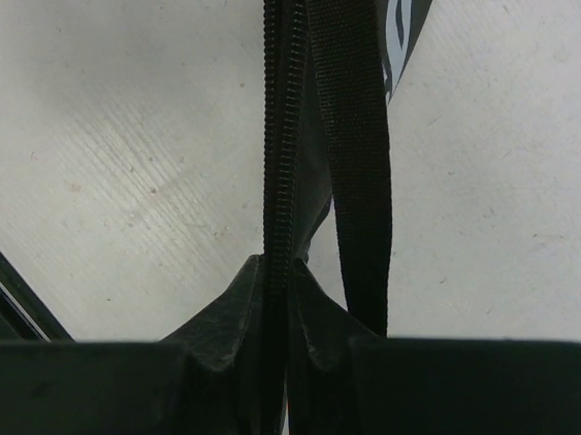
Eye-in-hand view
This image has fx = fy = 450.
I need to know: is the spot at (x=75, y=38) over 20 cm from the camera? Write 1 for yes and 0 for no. 1
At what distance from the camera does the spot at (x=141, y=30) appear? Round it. The range from the camera to the spot at (x=141, y=30) is 28 cm.
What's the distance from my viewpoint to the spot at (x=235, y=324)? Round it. From the viewpoint of this photo, the spot at (x=235, y=324) is 9 cm away.
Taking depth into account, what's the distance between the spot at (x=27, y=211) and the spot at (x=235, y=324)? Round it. The estimated distance from the spot at (x=235, y=324) to the spot at (x=27, y=211) is 26 cm.
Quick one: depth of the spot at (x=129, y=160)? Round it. From the lens, the spot at (x=129, y=160) is about 29 cm away.
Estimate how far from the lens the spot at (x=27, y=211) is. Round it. The camera sees the spot at (x=27, y=211) at a depth of 29 cm.
